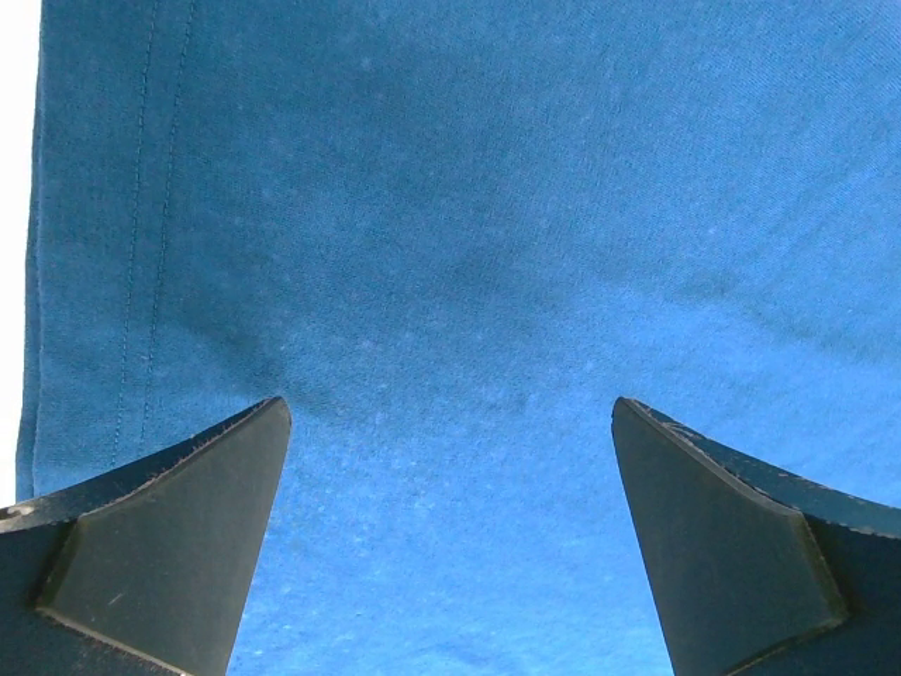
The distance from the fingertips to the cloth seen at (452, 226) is 5.1 cm.
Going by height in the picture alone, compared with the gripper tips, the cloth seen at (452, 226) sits higher.
